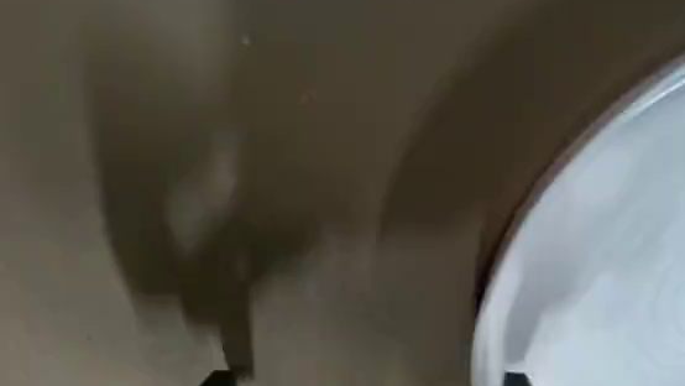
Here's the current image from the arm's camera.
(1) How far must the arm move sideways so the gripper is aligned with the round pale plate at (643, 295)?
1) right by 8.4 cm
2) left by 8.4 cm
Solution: 1
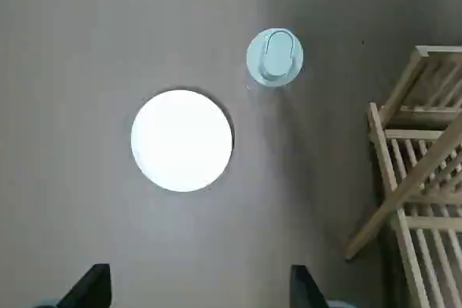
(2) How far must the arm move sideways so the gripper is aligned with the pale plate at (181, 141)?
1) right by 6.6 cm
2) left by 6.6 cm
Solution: 2
